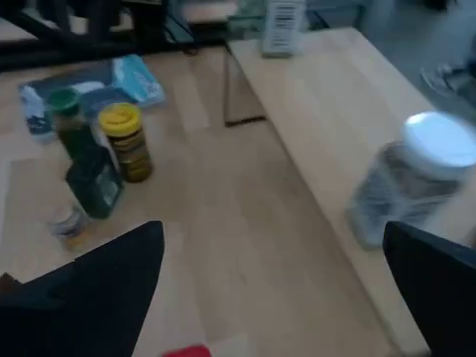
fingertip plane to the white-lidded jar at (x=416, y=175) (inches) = 3.4
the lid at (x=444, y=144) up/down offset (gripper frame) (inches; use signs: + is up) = +0.4
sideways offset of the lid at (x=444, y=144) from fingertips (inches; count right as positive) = +4.1
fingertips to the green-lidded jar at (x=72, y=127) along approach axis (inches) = 12.5
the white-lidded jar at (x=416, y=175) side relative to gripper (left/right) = right
